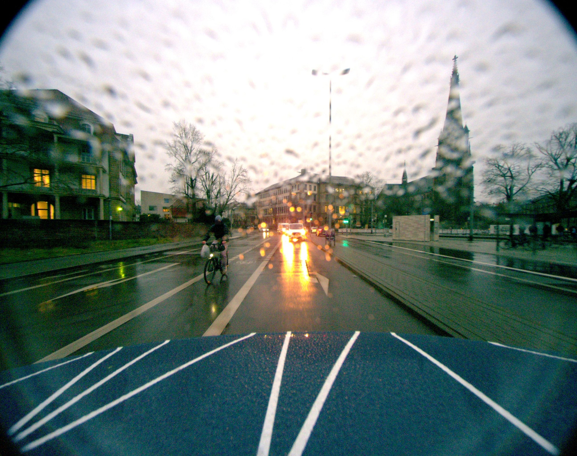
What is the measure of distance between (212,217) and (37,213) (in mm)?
23423

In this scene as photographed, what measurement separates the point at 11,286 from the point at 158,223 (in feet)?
76.0

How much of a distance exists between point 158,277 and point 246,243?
1461 centimetres

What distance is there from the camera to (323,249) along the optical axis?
13290 millimetres

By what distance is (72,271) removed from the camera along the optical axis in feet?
27.3

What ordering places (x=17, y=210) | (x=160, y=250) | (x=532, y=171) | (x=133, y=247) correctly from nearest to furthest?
1. (x=160, y=250)
2. (x=133, y=247)
3. (x=17, y=210)
4. (x=532, y=171)

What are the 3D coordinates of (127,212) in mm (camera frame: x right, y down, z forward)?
(-34359, -3639, 42970)

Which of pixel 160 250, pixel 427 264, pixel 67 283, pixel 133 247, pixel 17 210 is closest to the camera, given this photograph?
pixel 67 283

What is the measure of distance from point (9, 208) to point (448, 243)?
51.4 metres

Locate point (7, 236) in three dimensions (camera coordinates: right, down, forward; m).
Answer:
(-26.80, 0.56, 19.22)

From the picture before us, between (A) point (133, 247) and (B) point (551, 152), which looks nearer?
(A) point (133, 247)

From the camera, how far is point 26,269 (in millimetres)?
8189

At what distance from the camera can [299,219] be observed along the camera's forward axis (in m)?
72.3

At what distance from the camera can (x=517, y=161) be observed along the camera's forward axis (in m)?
46.8

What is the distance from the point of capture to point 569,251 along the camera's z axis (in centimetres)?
1382

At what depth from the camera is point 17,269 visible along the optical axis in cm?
811

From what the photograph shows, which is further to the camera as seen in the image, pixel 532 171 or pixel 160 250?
pixel 532 171

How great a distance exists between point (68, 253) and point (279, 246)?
43.6ft

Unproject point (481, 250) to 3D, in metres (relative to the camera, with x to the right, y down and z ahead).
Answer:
(13.44, 1.43, 14.19)

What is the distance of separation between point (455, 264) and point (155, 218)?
31.5 m

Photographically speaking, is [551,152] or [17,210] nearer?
[17,210]

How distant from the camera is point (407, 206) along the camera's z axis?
70477 mm

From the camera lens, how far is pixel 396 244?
2318 centimetres
